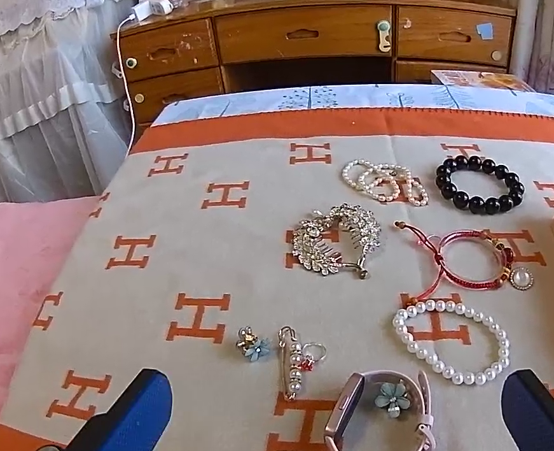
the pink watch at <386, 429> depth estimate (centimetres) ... 20.1
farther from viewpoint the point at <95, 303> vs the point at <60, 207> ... point at <60, 207>
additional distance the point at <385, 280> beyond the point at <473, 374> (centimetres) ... 7.4
